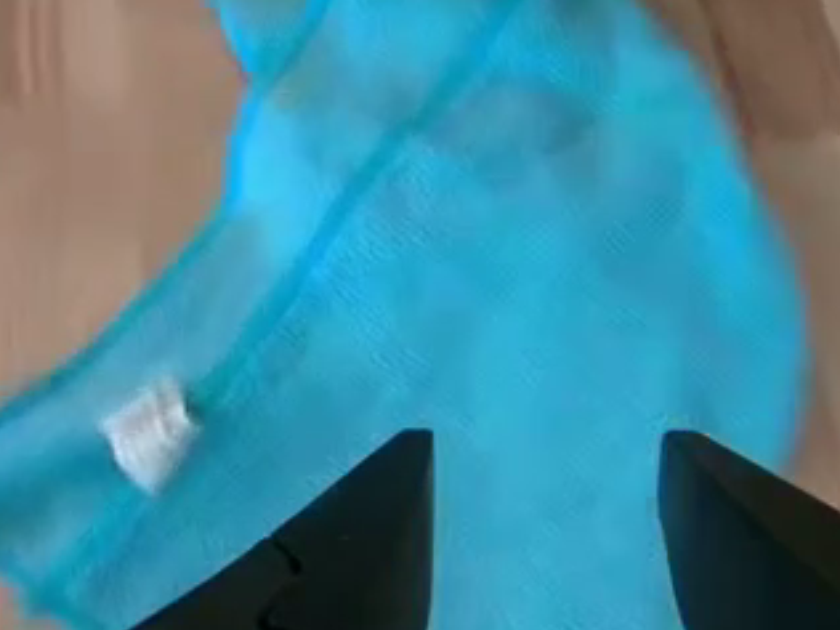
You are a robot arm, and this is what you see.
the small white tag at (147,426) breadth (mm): 21
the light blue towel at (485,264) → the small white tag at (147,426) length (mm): 94
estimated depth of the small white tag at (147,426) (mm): 210
